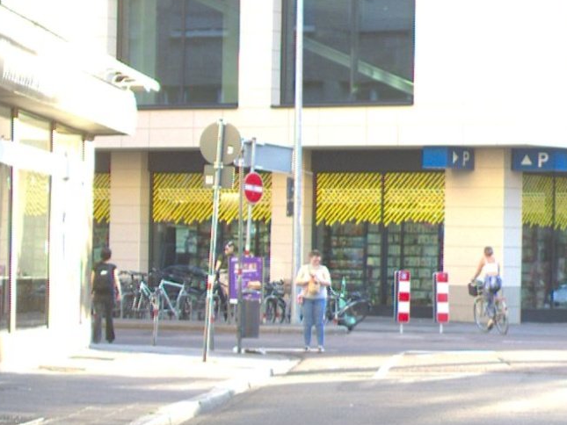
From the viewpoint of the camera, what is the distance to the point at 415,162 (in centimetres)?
6728

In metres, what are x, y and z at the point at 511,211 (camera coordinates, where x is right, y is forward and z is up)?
(4.94, 65.35, 0.04)

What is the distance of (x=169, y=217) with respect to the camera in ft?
233

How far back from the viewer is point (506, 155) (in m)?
65.3

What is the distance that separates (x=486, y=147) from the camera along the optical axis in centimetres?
6492

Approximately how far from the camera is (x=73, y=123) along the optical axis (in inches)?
1515

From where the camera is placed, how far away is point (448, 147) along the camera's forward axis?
6469 cm

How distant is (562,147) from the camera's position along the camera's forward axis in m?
64.9

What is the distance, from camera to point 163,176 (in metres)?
70.9

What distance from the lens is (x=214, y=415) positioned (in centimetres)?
2774
